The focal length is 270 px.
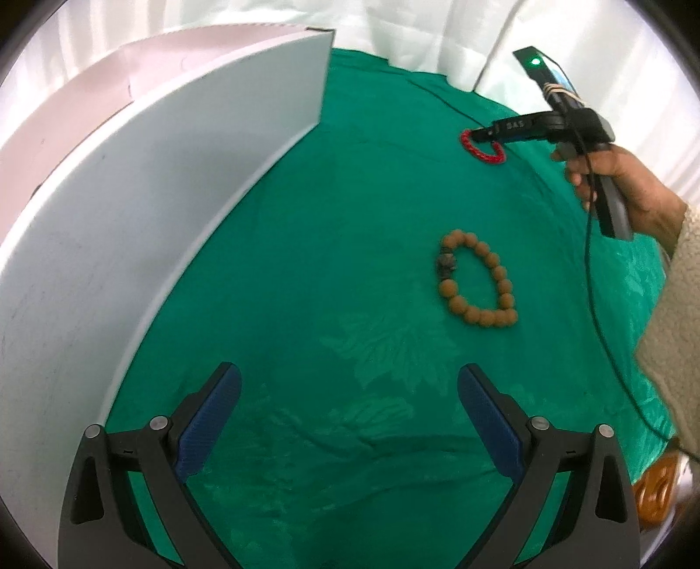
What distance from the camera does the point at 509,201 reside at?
24.4cm

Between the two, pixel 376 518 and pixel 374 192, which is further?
pixel 374 192

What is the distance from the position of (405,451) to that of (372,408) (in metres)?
0.034

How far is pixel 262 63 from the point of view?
107 mm

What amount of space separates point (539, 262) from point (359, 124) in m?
0.232

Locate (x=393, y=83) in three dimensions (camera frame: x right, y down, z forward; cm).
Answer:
(7.0, -31.2, 32.0)

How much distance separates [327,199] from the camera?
0.643ft

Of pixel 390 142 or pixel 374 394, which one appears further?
pixel 390 142

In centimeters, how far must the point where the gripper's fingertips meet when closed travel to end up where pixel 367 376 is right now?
2.5

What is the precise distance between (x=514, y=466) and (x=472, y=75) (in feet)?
1.862

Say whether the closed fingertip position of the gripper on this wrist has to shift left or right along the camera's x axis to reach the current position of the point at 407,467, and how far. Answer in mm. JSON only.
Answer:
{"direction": "right", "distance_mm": 34}

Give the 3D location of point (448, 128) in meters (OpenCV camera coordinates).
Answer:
(0.130, -0.206, 0.286)

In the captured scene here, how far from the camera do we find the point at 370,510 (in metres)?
0.113

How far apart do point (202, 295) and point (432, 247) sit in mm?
163

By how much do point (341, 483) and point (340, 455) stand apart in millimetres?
17

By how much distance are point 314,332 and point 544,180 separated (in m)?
0.383

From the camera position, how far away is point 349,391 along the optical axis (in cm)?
14.2

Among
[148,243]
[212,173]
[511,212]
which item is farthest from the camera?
[511,212]

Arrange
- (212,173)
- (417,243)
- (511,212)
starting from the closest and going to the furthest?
(212,173)
(417,243)
(511,212)

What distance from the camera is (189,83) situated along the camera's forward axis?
0.243 feet

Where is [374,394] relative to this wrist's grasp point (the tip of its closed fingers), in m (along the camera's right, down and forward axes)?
(0.015, 0.025, 0.013)

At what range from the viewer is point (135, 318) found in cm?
11.3

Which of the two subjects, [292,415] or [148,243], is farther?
[292,415]

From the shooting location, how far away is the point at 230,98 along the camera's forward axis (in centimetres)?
10.5

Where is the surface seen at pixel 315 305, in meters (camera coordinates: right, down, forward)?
(-0.019, 0.010, 0.160)

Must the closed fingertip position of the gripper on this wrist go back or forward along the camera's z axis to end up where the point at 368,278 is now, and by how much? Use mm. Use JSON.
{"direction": "forward", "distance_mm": 43}

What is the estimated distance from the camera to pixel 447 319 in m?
0.171
